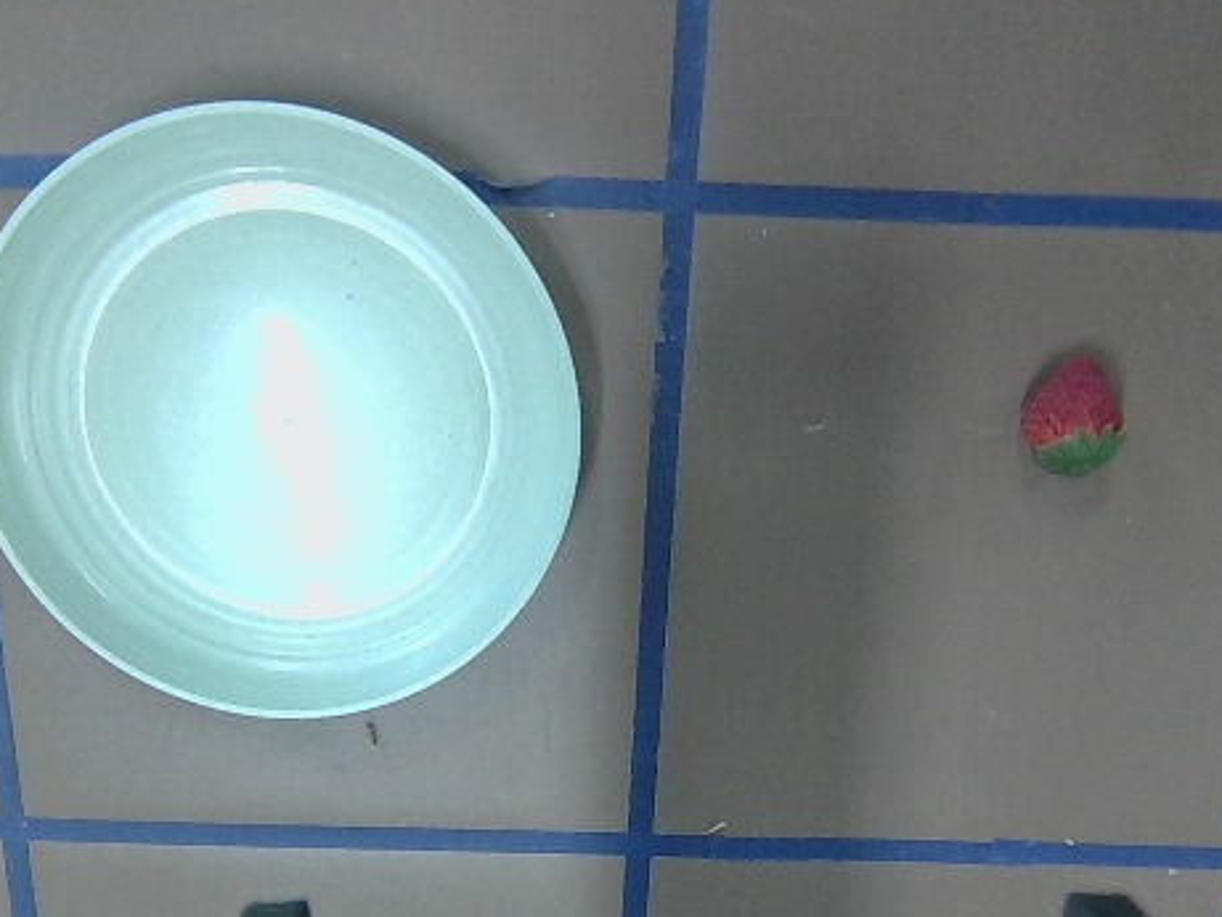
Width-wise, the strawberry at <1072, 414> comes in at 3.2 centimeters.
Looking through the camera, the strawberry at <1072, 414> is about 39.7 centimeters away.
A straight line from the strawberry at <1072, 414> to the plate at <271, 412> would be 26.0 centimeters long.
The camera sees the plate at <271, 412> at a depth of 41.1 centimeters.
